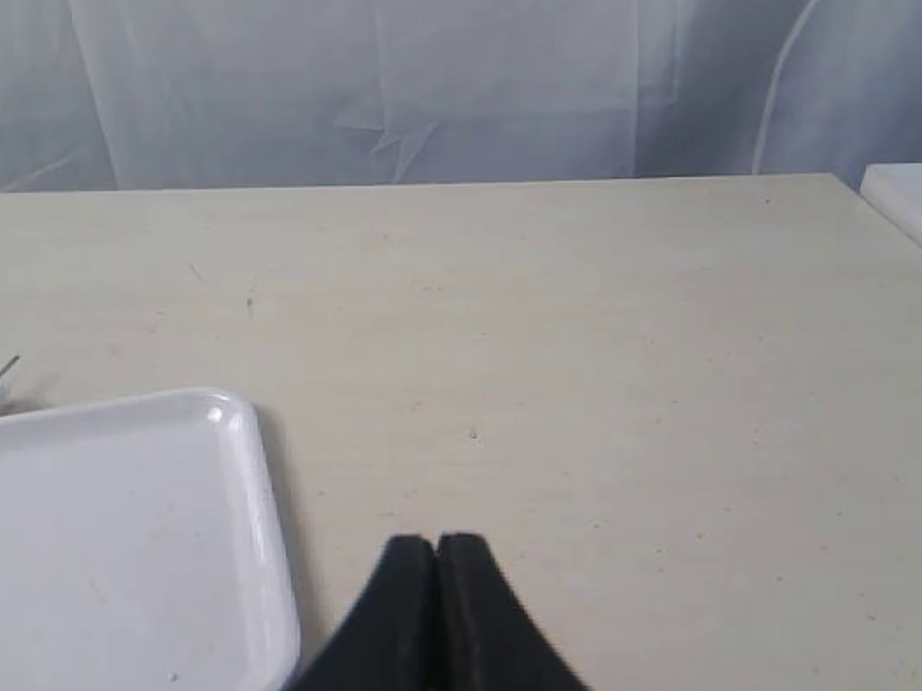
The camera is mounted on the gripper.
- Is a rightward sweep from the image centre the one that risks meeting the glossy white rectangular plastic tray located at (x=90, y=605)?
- no
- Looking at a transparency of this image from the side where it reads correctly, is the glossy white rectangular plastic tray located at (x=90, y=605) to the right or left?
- left
